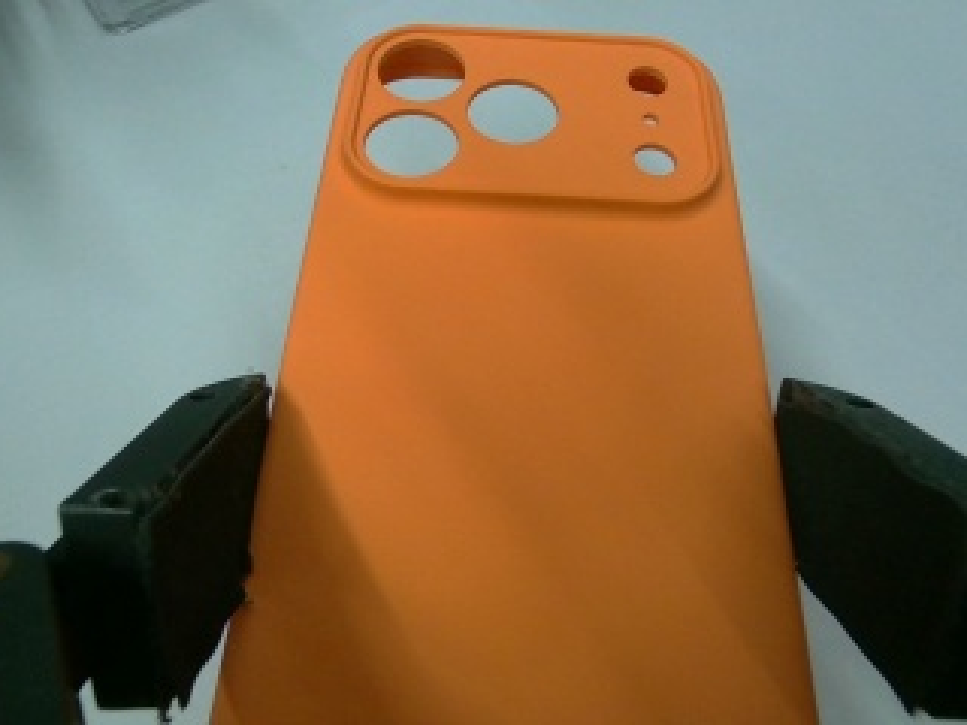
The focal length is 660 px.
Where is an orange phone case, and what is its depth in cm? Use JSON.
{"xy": [521, 545], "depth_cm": 7.7}
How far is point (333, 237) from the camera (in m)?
0.097
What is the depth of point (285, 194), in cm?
21.1
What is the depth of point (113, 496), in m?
0.060
